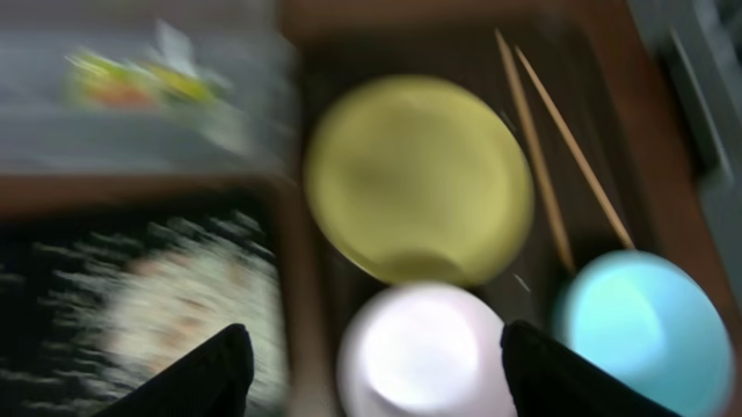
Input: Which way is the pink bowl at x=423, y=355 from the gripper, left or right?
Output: right
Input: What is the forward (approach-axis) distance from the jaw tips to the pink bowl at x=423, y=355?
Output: approx. 5.6 in
